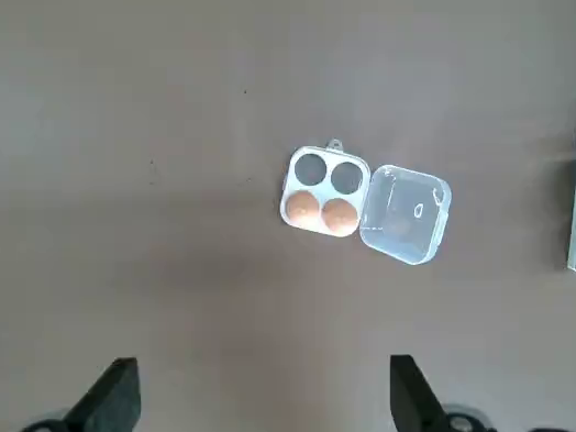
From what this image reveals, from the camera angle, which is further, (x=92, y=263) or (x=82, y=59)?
(x=92, y=263)

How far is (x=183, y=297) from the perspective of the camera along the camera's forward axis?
0.599 metres

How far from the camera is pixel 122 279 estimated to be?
1.968 ft

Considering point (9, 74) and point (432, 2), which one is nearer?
point (432, 2)

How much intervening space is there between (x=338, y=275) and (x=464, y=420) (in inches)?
19.36

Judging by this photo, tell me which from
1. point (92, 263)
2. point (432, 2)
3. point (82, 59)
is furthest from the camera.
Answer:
point (92, 263)

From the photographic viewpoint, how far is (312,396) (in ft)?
2.009

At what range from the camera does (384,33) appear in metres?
0.532

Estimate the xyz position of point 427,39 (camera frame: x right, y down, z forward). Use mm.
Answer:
(176, -224, 530)

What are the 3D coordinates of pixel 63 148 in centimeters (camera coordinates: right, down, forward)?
(-30.6, -9.1, 57.7)

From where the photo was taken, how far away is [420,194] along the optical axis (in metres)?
0.486

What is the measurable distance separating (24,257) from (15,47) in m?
0.286

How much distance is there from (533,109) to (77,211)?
622 millimetres

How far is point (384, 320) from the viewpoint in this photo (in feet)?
1.934

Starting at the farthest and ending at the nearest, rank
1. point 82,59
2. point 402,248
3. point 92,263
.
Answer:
point 92,263 > point 82,59 > point 402,248

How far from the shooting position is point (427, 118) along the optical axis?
54.6cm

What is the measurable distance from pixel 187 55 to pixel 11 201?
32.0cm

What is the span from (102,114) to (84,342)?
0.326 metres

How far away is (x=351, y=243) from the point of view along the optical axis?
575mm

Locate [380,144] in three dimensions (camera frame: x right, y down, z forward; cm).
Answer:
(12.1, -9.3, 55.4)

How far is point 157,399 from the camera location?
62.6 cm

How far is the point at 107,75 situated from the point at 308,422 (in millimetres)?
559

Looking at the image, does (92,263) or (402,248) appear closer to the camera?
(402,248)
